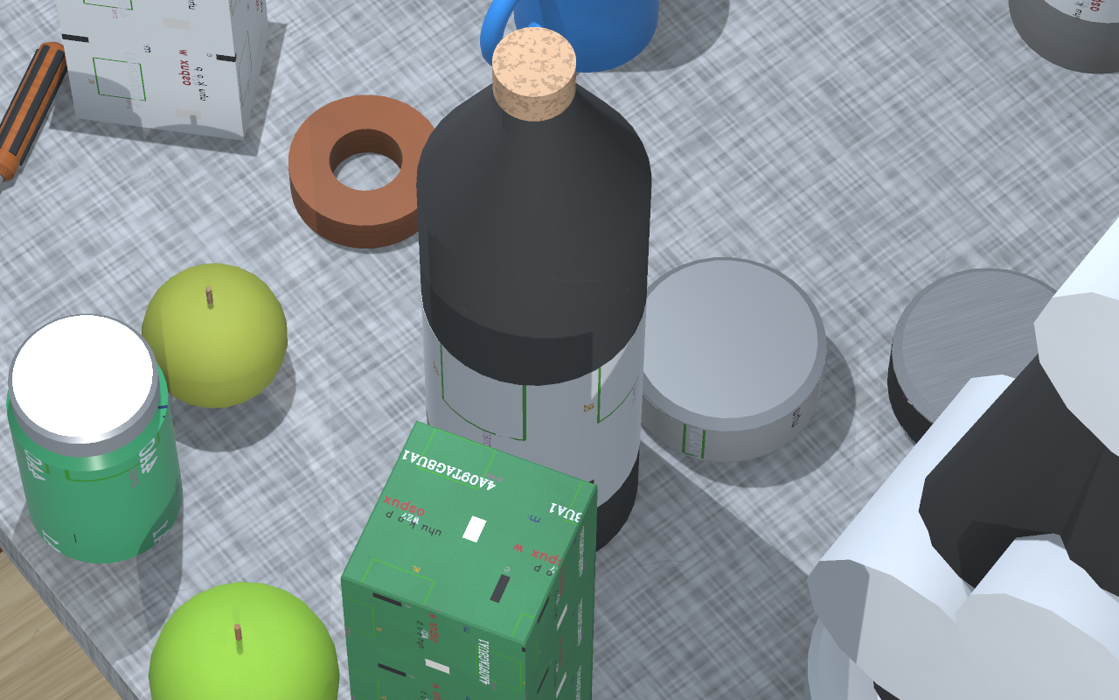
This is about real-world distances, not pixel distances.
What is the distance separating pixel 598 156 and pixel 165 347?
0.939 ft

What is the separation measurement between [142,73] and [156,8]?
0.171 ft

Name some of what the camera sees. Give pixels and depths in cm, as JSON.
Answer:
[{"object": "can", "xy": [730, 360], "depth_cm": 173.2}, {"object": "jar", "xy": [93, 438], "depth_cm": 163.1}]

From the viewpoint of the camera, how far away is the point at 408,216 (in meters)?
1.79

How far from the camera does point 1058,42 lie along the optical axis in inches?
72.25

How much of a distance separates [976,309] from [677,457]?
14.1 centimetres

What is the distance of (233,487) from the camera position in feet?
5.71

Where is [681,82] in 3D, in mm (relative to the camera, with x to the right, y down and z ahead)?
(54, -119, 1844)

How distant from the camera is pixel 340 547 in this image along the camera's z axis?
172.6 cm

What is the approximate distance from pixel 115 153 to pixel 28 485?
0.20m

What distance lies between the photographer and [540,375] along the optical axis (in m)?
1.58

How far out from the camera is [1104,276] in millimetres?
1284

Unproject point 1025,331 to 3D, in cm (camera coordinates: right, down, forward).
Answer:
(19.6, -0.8, 174.0)

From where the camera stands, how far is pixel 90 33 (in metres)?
1.77

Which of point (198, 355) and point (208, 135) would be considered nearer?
point (198, 355)

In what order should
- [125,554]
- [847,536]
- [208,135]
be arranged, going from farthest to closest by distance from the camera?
[208,135] > [125,554] > [847,536]

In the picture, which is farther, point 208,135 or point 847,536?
point 208,135

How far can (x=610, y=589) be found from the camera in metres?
1.72
